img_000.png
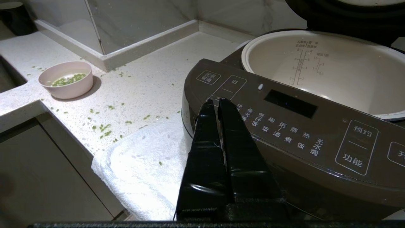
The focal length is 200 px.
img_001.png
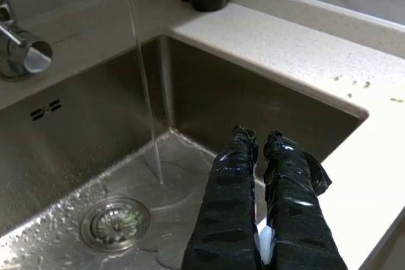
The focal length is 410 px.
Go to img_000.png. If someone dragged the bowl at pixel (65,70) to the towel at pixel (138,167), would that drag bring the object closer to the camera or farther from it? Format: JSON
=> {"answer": "closer"}
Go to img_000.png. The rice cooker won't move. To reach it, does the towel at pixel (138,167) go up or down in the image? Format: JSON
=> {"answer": "up"}
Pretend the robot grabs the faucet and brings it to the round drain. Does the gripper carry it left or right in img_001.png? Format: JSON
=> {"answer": "right"}
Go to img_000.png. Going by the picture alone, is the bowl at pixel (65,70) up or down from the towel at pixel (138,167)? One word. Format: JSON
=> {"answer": "up"}
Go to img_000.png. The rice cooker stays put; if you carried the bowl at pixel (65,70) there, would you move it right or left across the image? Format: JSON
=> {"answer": "right"}
